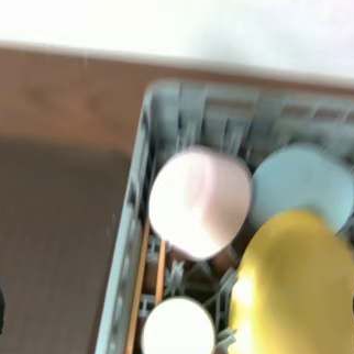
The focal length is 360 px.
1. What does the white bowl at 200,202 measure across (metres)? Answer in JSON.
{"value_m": 0.108}
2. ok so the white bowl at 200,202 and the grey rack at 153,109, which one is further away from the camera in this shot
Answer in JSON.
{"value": "grey rack"}
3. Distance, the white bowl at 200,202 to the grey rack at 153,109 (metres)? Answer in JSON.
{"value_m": 0.148}
